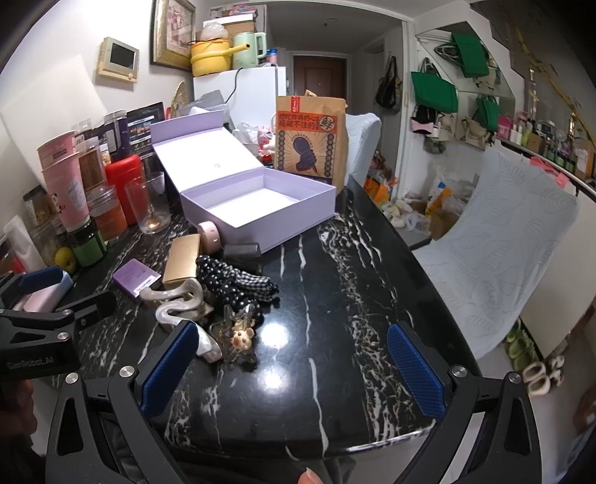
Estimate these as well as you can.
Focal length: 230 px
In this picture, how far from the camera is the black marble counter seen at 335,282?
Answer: 0.290 meters.
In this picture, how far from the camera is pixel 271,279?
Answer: 0.297 meters.
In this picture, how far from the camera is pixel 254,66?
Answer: 0.916 meters.
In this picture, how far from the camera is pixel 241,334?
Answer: 0.189 meters.
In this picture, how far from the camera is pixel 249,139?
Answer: 0.647 meters.
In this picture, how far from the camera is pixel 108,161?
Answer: 0.394 meters.
